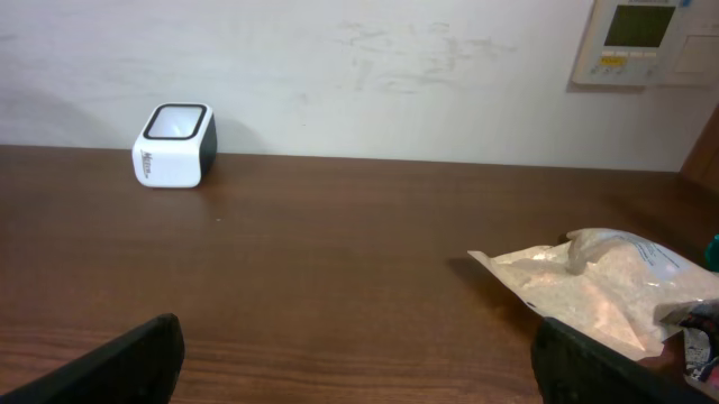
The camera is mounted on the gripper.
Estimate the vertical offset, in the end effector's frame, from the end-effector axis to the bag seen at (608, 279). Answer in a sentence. You'd move 5.3 inches down.
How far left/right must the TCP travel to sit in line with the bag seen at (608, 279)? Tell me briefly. Roughly 9.1 inches right for the bag.
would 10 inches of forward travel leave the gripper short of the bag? no
